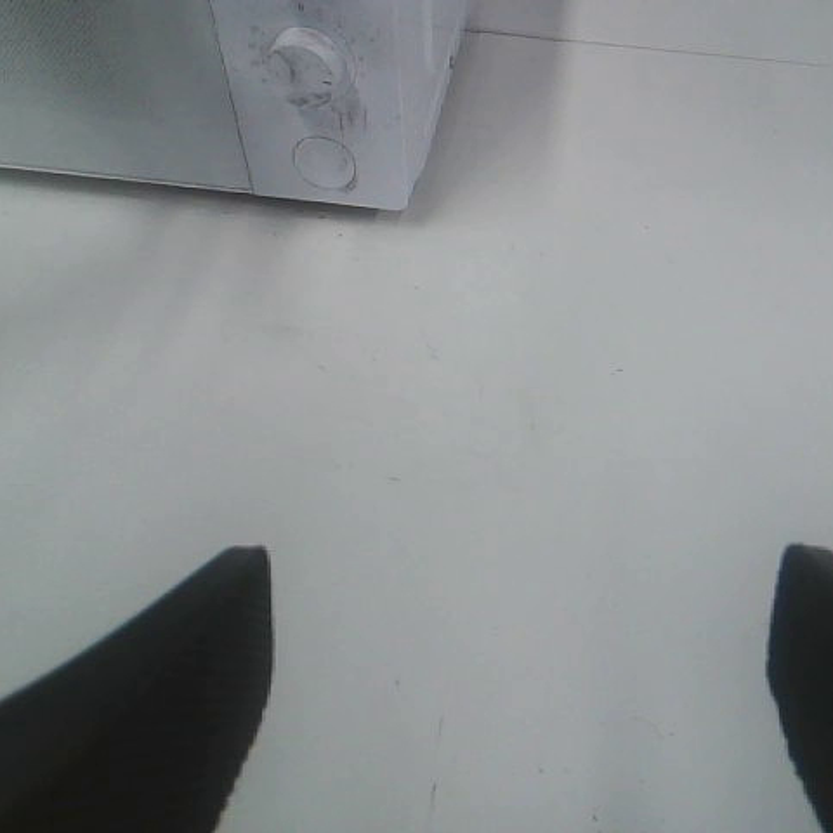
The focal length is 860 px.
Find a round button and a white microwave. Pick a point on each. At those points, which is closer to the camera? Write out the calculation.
Round button: pixel (323, 160), depth ≈ 49.4 cm
White microwave: pixel (301, 99), depth ≈ 44.6 cm
Depths: 44.6 < 49.4
Closer to the camera: white microwave
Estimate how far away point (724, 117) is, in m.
0.630
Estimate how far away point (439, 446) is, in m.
0.429
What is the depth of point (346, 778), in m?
0.331
